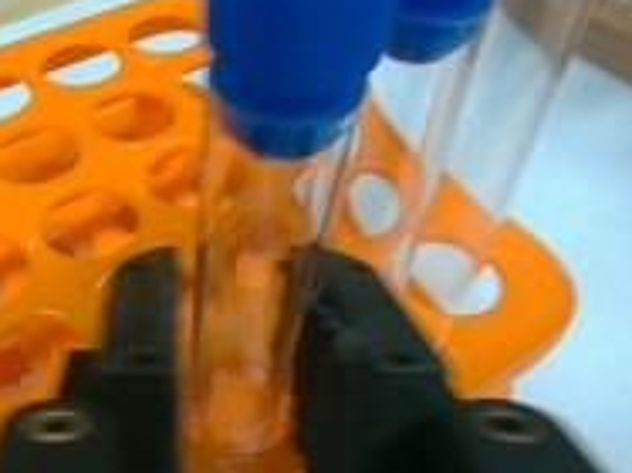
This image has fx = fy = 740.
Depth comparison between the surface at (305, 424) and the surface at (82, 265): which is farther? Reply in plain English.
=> I'd go with the surface at (82, 265).
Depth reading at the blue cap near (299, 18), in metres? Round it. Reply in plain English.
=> That's 0.05 m.
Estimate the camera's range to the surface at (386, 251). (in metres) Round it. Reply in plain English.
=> The surface at (386, 251) sits about 0.10 m away.
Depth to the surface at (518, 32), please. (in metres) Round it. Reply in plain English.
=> Somewhere near 0.10 m.
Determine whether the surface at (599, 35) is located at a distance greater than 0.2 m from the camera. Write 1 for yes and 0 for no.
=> 1
